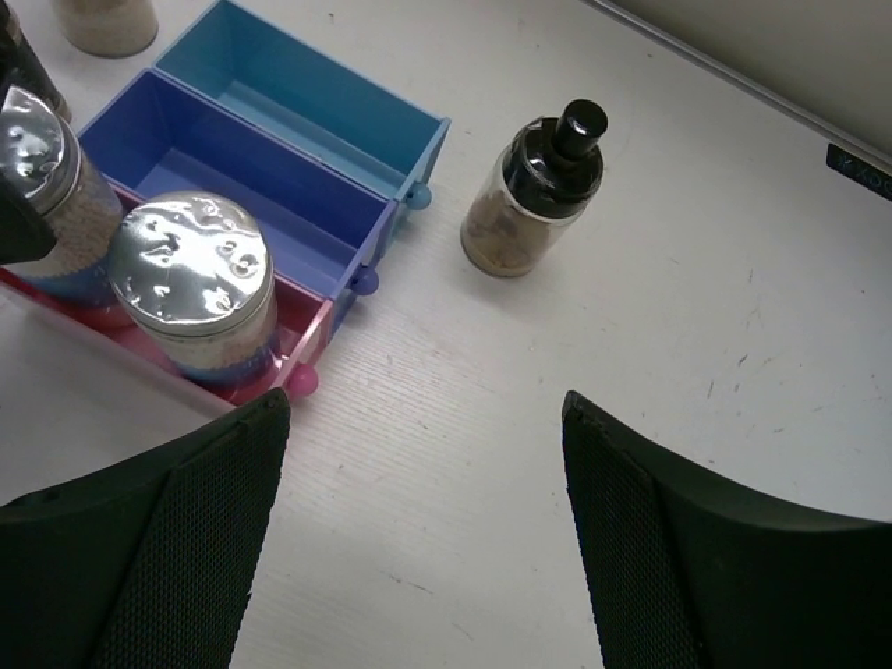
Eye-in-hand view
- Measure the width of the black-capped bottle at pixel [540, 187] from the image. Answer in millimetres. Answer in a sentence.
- The physical width of the black-capped bottle at pixel [540, 187] comes out to 59 millimetres.
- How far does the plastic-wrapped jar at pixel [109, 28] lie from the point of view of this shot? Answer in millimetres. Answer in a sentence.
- From where the picture was taken, the plastic-wrapped jar at pixel [109, 28] is about 371 millimetres away.
